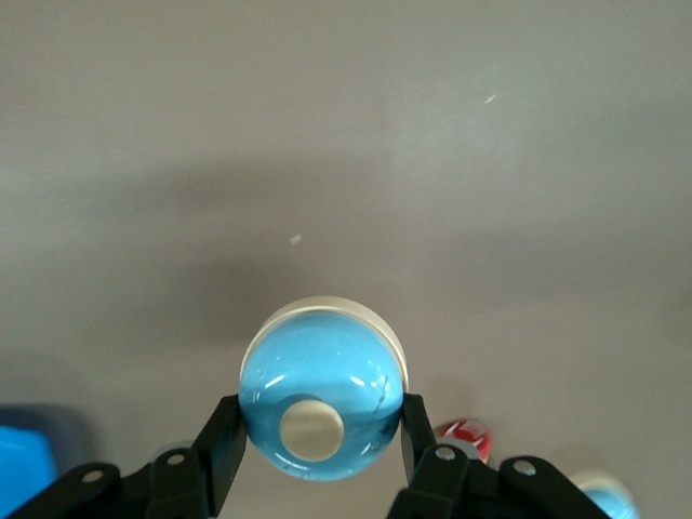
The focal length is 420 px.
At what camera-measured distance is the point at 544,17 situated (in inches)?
10.87

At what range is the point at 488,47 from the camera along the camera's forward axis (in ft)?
0.92

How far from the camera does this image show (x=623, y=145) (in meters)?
0.29

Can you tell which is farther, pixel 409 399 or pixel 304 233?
pixel 304 233

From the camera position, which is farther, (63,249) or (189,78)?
(63,249)

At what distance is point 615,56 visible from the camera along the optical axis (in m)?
0.28

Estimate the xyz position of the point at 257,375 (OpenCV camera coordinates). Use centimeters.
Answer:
(-3.0, 3.8, 13.7)

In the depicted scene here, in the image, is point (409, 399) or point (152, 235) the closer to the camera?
point (409, 399)

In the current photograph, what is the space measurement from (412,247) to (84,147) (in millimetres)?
242

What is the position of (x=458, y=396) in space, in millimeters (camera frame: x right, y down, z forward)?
(90, 110, 339)

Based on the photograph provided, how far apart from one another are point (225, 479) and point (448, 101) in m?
0.26

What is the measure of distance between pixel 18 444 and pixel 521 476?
1.171 ft

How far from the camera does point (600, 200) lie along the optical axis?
0.30m

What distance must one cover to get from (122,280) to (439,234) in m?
0.24

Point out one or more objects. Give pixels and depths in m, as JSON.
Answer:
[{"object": "bell", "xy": [322, 389], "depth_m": 0.130}]

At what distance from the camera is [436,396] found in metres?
0.34

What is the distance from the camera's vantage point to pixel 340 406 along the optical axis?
129 mm

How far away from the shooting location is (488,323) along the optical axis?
0.33 m
